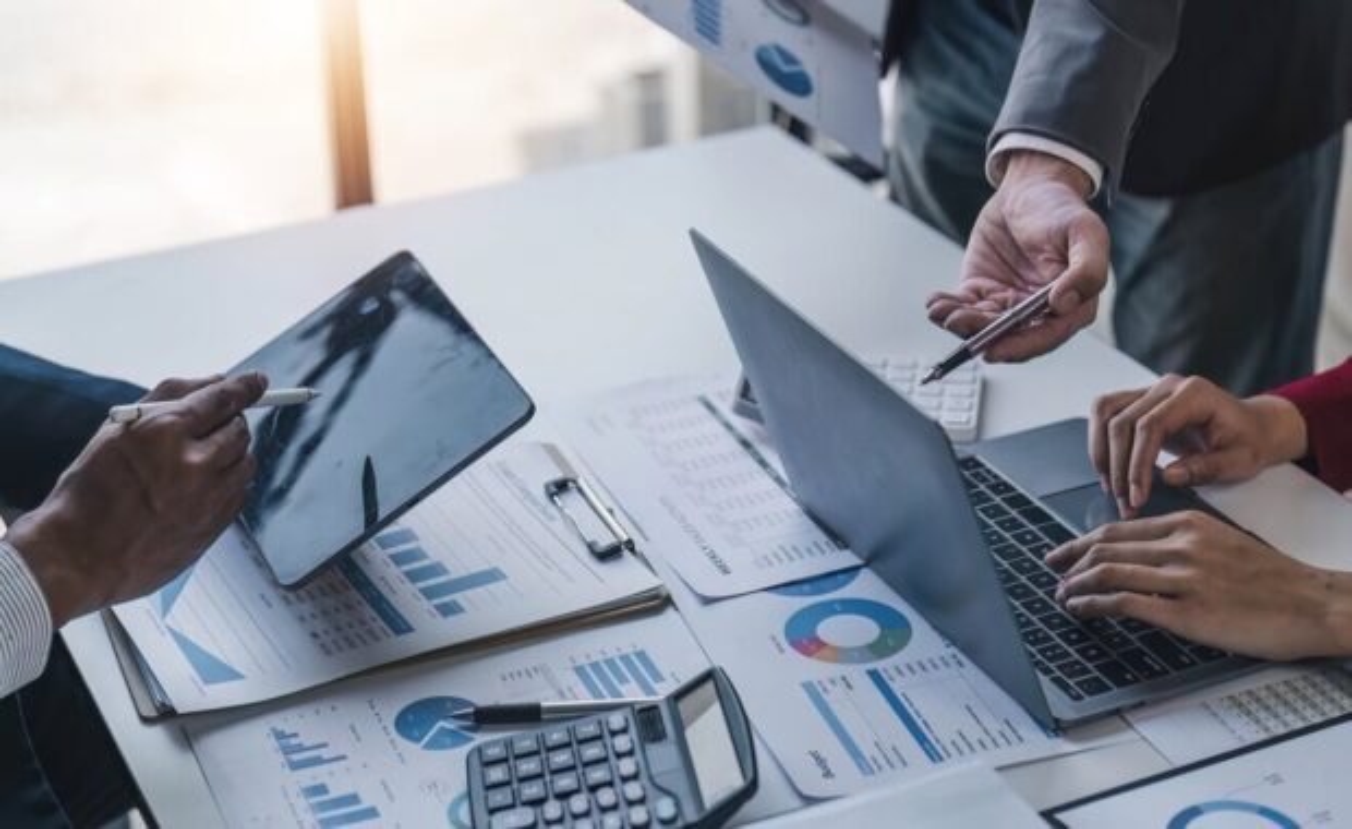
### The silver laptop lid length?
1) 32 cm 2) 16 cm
1

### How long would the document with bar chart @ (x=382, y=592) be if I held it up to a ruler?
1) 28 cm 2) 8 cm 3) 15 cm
1

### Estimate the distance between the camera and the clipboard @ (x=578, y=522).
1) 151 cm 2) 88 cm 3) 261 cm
1

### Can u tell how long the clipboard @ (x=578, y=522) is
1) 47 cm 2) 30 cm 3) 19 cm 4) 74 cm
2

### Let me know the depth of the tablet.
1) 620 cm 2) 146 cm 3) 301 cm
2

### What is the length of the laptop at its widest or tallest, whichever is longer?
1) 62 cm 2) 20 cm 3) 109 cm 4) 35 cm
4

